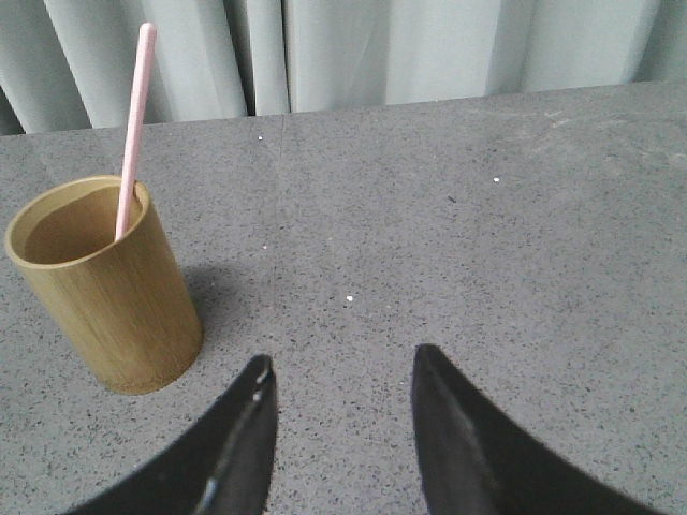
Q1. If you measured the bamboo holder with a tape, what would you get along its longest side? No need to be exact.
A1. 6 inches

